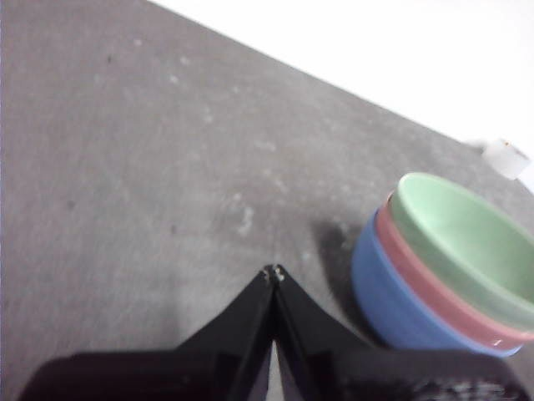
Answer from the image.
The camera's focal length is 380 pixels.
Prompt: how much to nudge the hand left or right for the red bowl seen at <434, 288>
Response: 10.8 centimetres right

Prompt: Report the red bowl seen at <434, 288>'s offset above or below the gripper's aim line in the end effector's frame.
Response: 7.2 centimetres down

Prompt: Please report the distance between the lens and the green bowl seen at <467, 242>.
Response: roughly 36.9 centimetres

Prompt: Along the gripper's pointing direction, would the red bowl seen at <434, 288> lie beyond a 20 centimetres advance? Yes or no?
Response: no

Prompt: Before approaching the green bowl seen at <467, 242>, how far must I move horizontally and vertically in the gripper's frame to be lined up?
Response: 18.8 centimetres right / 9.5 centimetres down

